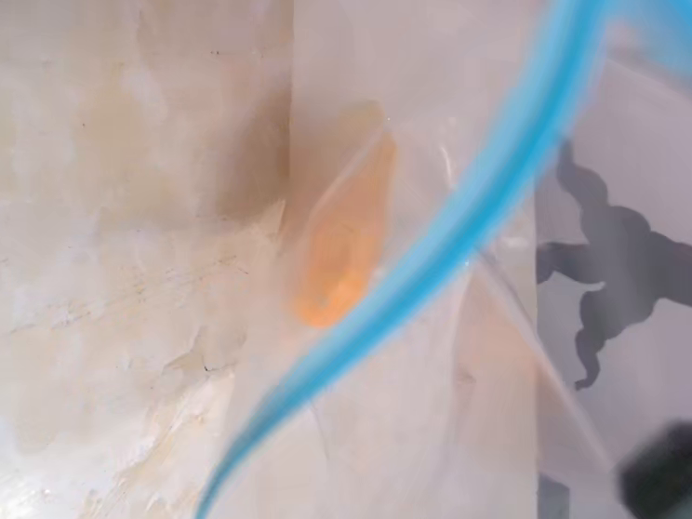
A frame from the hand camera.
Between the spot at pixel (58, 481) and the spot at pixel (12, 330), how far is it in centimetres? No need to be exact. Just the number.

6

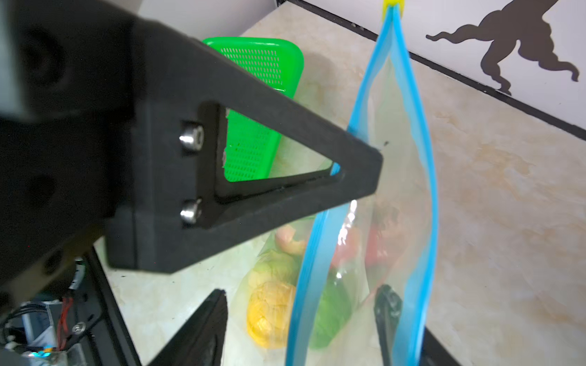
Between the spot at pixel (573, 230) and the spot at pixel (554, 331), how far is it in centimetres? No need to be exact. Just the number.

13

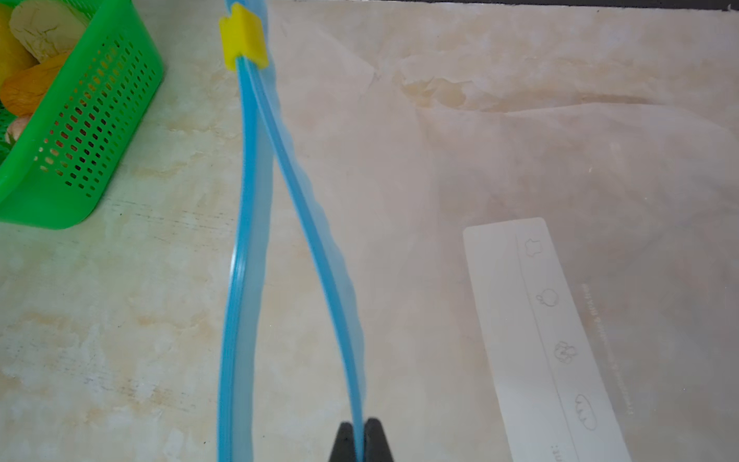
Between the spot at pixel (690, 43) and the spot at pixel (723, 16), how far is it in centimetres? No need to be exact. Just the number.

4

